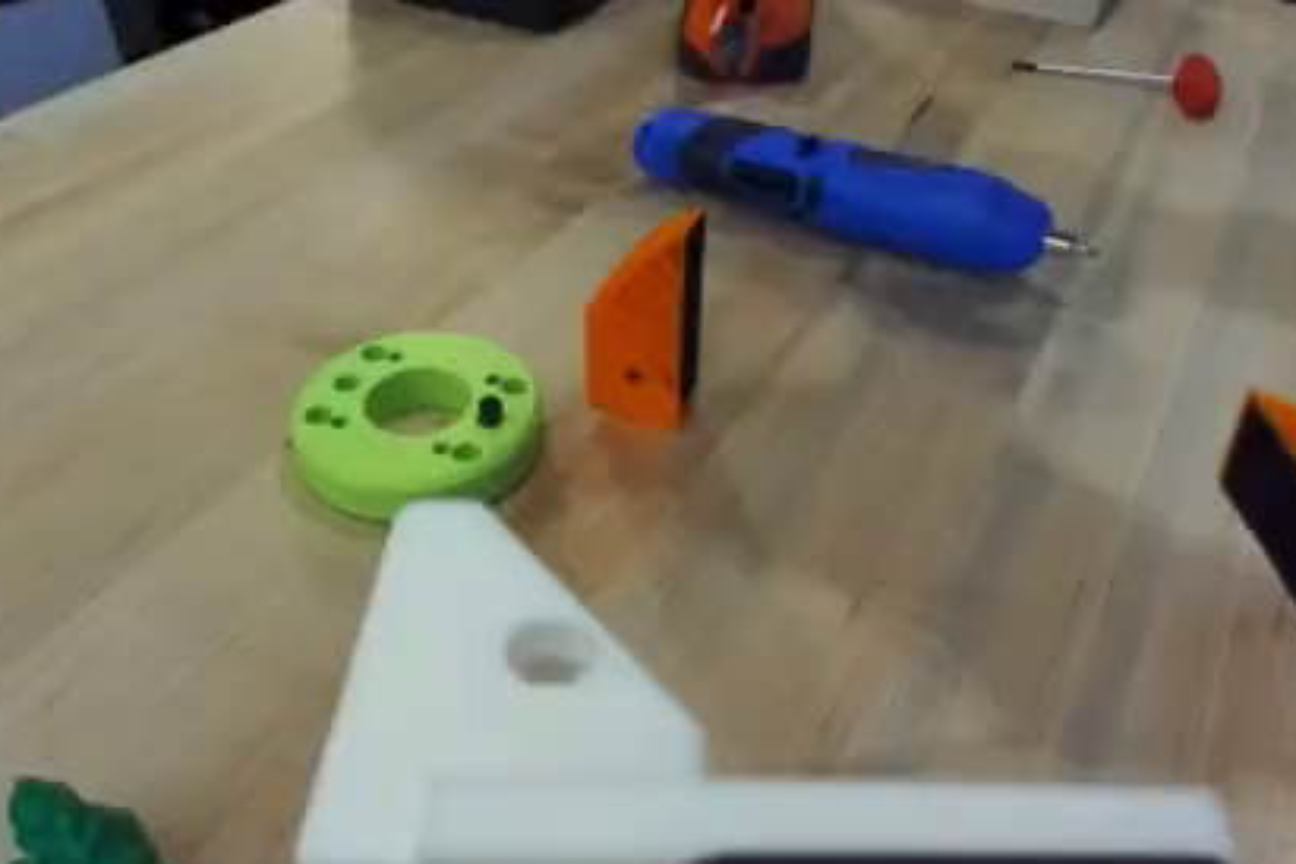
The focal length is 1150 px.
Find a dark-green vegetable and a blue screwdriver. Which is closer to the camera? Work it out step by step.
Dark-green vegetable: pixel (77, 856), depth ~ 26.6 cm
Blue screwdriver: pixel (852, 184), depth ~ 52.6 cm
Depths: 26.6 < 52.6
Closer: dark-green vegetable
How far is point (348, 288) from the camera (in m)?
0.502
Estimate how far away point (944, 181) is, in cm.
51.6
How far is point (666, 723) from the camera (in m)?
0.123
